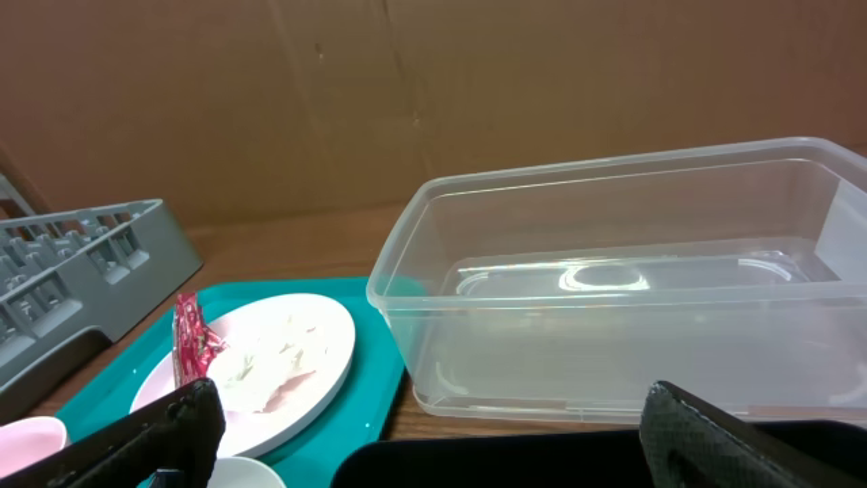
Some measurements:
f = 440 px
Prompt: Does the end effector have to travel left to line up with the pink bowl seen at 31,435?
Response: Yes.

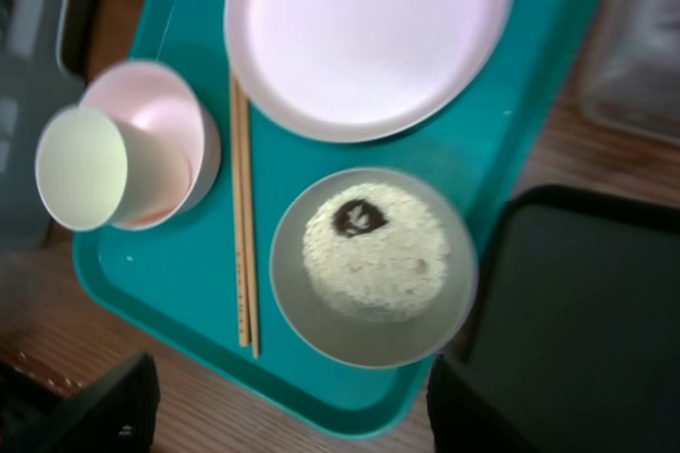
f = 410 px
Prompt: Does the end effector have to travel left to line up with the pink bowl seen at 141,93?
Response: Yes.

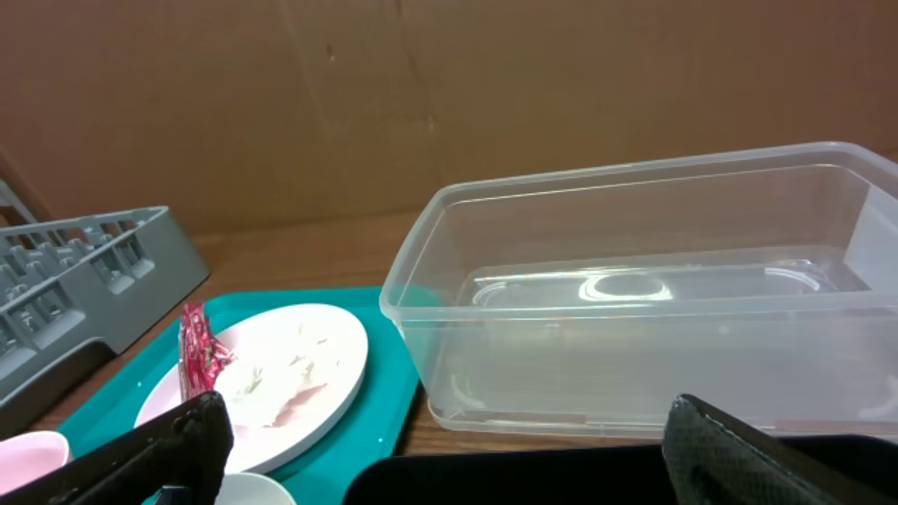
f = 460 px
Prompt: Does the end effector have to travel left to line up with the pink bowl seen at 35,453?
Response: Yes.

